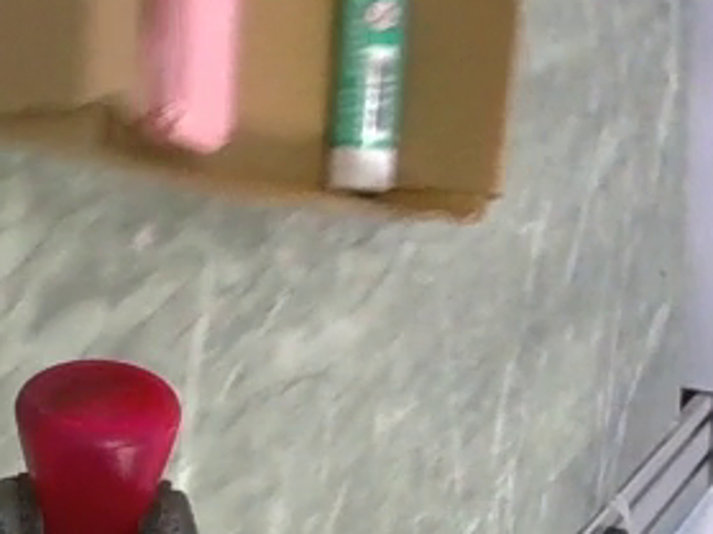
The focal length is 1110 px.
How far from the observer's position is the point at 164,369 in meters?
0.30

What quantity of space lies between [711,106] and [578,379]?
0.24m

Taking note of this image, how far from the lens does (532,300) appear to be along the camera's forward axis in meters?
0.52

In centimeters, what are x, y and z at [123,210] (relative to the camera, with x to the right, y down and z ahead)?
(-6.0, -1.4, 28.0)

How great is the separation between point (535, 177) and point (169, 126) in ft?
0.91

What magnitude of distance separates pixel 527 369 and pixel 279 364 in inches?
7.88

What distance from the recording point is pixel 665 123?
2.154 ft

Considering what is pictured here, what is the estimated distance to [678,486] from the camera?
2.432 ft

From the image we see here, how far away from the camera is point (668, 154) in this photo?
667 mm

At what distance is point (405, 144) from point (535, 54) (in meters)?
0.16

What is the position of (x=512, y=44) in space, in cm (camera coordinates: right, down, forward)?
(4.4, -6.5, 34.8)

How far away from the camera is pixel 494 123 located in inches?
13.73

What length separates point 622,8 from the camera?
58.3 cm

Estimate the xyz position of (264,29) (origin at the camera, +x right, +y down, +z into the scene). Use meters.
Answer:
(-0.027, -0.067, 0.324)

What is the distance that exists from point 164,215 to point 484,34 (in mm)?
118

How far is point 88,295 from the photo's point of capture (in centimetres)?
27.0

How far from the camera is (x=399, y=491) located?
0.42 m
